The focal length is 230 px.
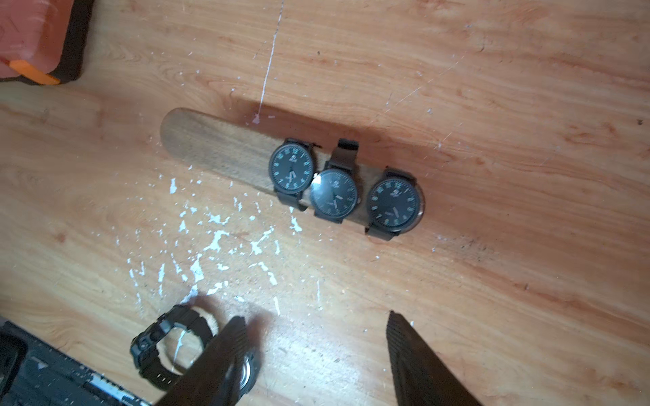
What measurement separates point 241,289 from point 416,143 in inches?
10.50

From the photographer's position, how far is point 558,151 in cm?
25.3

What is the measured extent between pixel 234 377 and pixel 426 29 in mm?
382

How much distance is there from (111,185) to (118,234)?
0.218 feet

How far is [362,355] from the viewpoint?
0.804 feet

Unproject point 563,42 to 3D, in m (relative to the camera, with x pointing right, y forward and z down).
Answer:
(0.294, 0.272, -0.174)

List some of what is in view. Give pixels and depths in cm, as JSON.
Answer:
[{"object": "chunky black watch", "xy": [144, 343], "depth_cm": 22.5}]

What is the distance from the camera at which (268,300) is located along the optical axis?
0.267 metres

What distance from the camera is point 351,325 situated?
25.1 centimetres

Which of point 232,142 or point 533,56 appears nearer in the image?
point 232,142

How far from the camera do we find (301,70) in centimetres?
31.0

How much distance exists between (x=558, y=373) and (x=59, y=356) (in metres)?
0.568

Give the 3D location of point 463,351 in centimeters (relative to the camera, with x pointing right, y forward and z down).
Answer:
(15.0, 23.4, 14.8)

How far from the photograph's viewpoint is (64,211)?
0.320m

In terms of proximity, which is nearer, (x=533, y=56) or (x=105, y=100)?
(x=533, y=56)

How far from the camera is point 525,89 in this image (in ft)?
0.880

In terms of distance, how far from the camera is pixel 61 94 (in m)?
0.356

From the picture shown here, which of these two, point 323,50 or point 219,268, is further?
point 323,50
